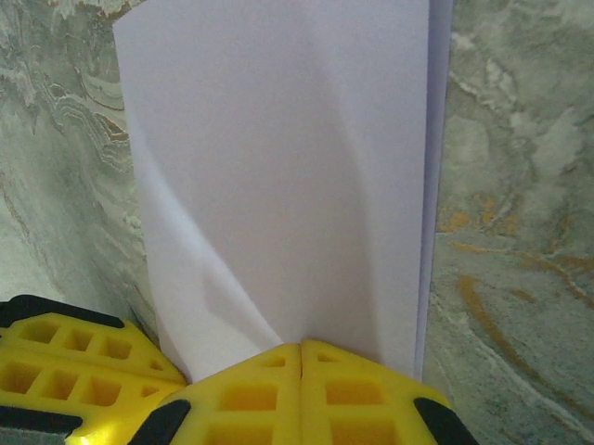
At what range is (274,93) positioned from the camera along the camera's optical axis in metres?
0.087

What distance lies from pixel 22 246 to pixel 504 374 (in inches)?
11.01

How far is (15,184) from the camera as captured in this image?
0.228 m

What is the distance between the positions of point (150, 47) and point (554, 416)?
0.140 m

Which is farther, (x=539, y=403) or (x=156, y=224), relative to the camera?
(x=156, y=224)

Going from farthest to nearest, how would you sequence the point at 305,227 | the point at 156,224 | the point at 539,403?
the point at 156,224
the point at 305,227
the point at 539,403

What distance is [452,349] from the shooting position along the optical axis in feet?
0.233

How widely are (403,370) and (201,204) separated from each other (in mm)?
73

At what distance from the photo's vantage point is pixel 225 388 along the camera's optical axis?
70 millimetres

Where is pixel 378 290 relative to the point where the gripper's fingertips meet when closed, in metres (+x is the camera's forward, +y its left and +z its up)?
(-0.015, -0.016, 0.021)

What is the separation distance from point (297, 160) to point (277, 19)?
3.3cm

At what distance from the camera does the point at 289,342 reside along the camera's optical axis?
0.321 feet

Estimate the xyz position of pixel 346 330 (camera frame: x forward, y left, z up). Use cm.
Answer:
(8.5, -1.1, -2.5)

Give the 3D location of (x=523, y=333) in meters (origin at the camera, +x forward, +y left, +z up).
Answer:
(0.063, -0.039, -0.019)

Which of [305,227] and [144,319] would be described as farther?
[144,319]

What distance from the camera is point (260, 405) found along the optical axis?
73 mm

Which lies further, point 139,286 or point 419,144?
point 139,286

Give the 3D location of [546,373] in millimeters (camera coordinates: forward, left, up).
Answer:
(61, -42, -26)

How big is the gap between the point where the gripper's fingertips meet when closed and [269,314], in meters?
0.015

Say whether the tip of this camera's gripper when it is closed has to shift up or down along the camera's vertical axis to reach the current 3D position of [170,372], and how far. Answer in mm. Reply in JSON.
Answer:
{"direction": "down", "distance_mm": 19}

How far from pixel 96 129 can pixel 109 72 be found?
0.085 ft

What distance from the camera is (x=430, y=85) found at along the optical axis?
6.5 cm

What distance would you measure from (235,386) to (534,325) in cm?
5.6

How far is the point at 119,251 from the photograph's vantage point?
0.152m

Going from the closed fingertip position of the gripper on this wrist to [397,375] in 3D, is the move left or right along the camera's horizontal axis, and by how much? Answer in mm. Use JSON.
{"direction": "right", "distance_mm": 19}

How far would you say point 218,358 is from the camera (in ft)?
0.391

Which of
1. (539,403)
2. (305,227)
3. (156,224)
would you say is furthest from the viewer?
(156,224)
